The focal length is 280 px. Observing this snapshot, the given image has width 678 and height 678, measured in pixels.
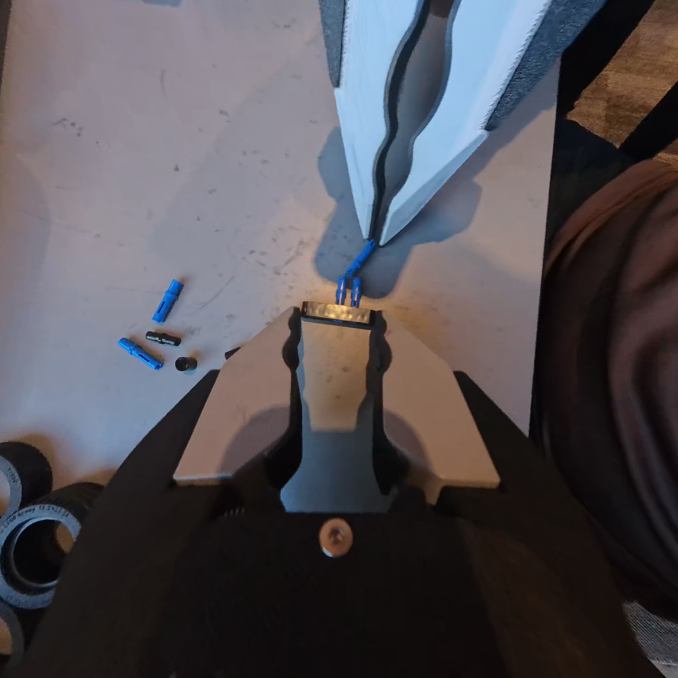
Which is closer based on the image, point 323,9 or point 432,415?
point 432,415

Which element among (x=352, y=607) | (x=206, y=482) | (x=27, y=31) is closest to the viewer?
(x=352, y=607)

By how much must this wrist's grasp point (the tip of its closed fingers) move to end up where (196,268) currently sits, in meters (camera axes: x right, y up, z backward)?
(-0.078, 0.024, -0.004)

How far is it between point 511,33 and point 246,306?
5.70 inches

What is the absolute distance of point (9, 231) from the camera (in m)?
0.156

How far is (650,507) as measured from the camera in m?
0.160

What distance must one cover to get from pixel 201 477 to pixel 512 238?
18.3 cm

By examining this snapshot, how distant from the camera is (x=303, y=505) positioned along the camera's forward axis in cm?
14.5

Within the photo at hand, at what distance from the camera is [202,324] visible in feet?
0.504

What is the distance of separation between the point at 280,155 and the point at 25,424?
198 millimetres

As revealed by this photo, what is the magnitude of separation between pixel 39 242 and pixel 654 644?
1.450 m

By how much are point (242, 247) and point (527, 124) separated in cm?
18.0

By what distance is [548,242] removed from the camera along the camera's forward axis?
256 mm

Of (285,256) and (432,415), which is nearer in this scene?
(432,415)

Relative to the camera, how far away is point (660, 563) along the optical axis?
178mm

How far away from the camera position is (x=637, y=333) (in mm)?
165

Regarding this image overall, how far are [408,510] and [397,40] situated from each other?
142mm

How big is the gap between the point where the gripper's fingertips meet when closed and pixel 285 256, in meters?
0.043

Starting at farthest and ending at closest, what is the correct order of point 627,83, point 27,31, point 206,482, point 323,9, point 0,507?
1. point 627,83
2. point 27,31
3. point 0,507
4. point 323,9
5. point 206,482

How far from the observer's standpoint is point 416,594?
4.3cm

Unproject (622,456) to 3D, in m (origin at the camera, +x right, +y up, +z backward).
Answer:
(0.167, -0.069, -0.167)

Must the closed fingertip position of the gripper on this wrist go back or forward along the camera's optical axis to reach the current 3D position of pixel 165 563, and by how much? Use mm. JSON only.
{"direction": "back", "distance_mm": 106}

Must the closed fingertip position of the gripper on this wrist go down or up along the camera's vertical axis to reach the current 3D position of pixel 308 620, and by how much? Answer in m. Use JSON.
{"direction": "down", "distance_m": 0.056}

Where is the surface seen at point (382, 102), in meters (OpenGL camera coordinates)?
(0.017, 0.091, -0.109)

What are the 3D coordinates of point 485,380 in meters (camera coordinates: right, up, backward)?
(0.079, -0.022, -0.152)

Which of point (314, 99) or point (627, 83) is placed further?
point (627, 83)

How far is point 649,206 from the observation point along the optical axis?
0.193 metres
